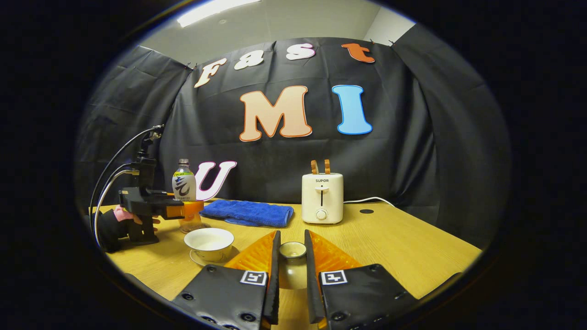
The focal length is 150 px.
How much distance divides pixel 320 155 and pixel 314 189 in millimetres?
305

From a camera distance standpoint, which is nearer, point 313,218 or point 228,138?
point 313,218

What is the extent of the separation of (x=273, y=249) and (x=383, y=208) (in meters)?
0.577

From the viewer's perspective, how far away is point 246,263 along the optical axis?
74mm

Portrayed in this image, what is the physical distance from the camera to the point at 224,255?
186 millimetres

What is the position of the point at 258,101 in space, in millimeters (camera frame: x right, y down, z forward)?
(-203, -425, 742)

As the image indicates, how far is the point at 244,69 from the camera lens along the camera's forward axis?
2.598 feet

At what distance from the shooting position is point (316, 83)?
0.678 meters

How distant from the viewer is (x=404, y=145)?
0.538 metres

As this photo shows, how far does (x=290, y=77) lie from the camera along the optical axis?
71.6 cm

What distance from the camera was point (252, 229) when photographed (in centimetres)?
39.1

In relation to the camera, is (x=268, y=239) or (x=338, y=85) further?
(x=338, y=85)

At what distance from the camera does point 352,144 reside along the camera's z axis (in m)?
0.632

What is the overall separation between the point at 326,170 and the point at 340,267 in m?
0.440

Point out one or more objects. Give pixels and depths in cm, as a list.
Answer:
- cup (292,250): 11.2 cm
- tabletop (390,247): 22.3 cm
- teacup (209,243): 19.9 cm

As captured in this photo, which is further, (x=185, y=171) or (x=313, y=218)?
(x=313, y=218)

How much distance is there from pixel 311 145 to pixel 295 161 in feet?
0.380

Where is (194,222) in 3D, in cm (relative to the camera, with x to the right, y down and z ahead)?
(-26.0, 15.9, 29.9)
